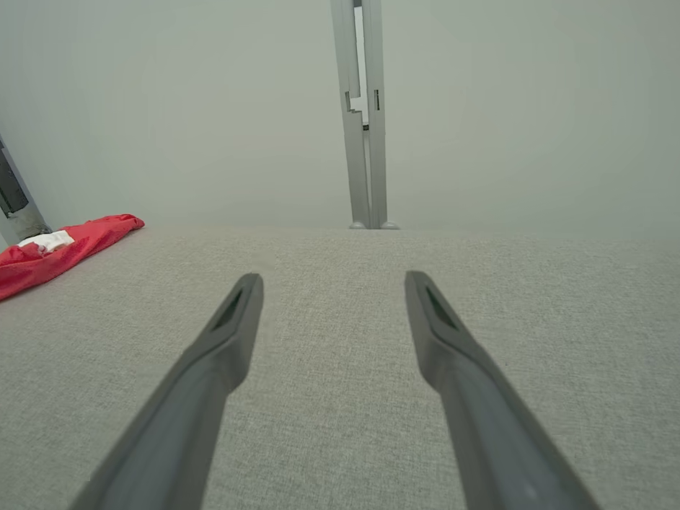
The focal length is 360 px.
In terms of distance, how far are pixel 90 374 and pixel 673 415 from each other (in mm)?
393

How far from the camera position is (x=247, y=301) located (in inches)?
3.73

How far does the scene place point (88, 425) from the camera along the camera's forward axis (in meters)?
0.230

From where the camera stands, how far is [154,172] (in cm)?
84.4

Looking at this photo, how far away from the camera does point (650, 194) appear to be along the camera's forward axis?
0.623 metres

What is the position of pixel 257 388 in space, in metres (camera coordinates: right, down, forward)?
(-0.057, 0.092, 0.242)

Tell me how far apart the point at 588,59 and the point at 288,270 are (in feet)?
1.862

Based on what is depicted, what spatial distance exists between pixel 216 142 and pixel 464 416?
806 millimetres

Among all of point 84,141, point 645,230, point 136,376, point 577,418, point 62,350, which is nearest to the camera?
point 577,418

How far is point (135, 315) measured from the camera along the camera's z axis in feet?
1.077

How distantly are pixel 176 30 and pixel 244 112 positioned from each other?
0.654 ft

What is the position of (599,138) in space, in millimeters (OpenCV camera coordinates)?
(429, -192, 601)

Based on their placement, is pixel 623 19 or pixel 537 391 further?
pixel 623 19

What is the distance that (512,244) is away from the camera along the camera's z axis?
1.306 feet

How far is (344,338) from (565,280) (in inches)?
8.00

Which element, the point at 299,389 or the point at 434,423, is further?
the point at 299,389

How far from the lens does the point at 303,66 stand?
2.135 feet

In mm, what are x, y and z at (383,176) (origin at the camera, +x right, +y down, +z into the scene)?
(86, -158, 721)

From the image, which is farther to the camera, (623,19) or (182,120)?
(182,120)

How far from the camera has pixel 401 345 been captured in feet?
0.864

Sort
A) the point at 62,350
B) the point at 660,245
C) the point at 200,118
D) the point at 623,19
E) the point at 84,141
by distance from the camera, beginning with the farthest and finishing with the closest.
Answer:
the point at 84,141, the point at 200,118, the point at 623,19, the point at 660,245, the point at 62,350

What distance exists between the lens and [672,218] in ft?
2.075

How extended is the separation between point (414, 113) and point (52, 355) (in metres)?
0.629
